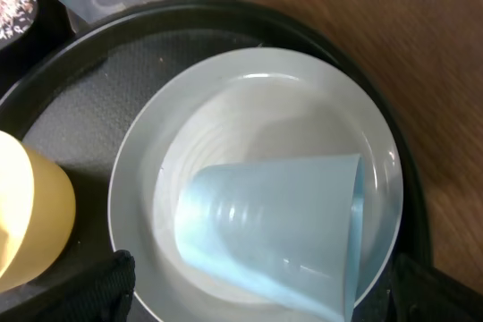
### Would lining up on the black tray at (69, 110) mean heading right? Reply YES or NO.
NO

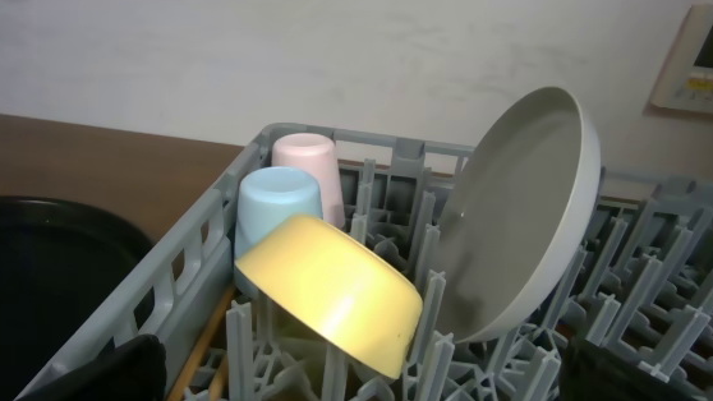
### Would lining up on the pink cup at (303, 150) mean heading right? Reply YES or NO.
NO

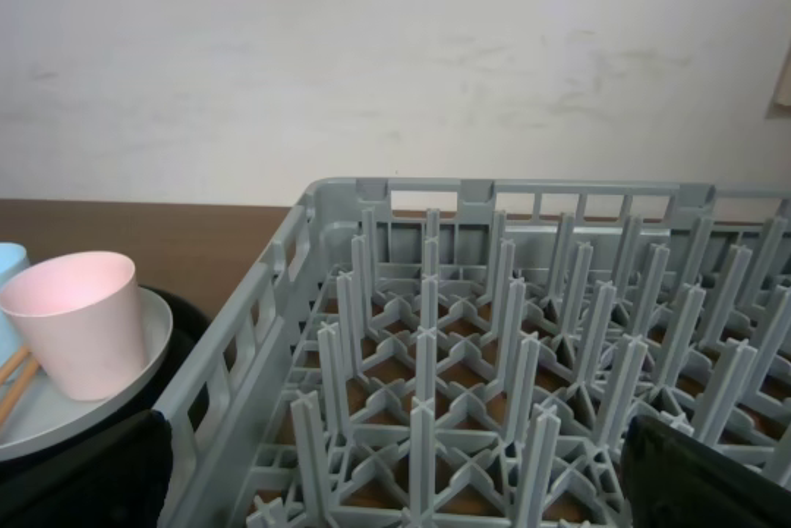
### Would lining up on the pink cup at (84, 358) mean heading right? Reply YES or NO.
NO

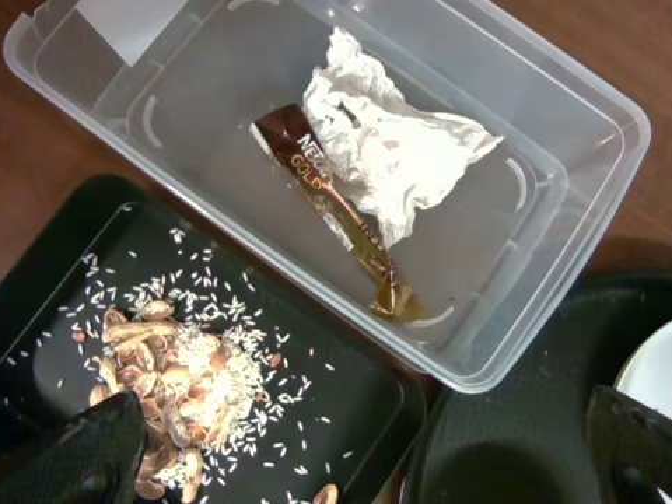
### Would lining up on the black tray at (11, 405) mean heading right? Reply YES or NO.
NO

